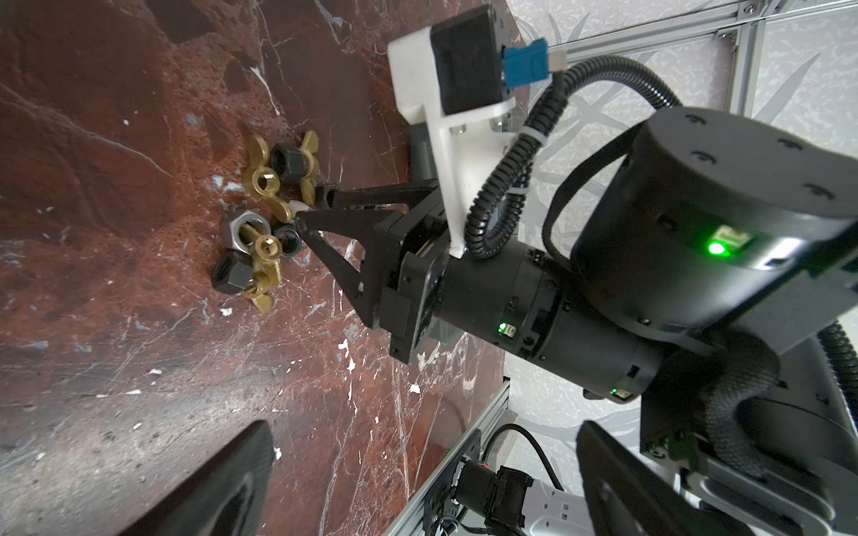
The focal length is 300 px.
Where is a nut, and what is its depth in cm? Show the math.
Pixel: (233, 269)
Opposite edges: (212, 272), (253, 272)
Apparent size = 253 − 212 = 41 px
Actual size ≈ 2.4 cm
Distance from the camera = focal length × actual size ÷ apparent size = 300 × 2.4 ÷ 41 = 17.6 cm
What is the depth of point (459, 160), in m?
0.131
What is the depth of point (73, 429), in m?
0.135
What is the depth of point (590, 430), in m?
0.089
